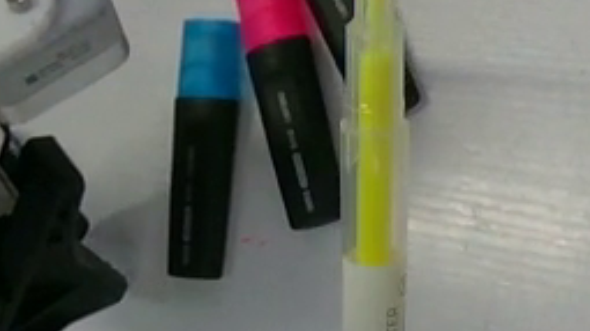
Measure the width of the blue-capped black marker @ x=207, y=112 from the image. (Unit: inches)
1.0 inches
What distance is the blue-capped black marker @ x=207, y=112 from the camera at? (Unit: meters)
0.362 meters
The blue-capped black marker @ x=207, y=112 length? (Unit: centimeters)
10.2 centimeters
